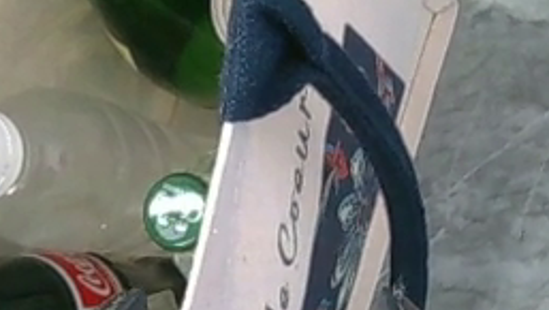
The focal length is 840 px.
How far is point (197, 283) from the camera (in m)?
0.186
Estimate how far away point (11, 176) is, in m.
0.282
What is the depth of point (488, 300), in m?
0.418
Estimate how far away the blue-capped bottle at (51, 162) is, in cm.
31.5
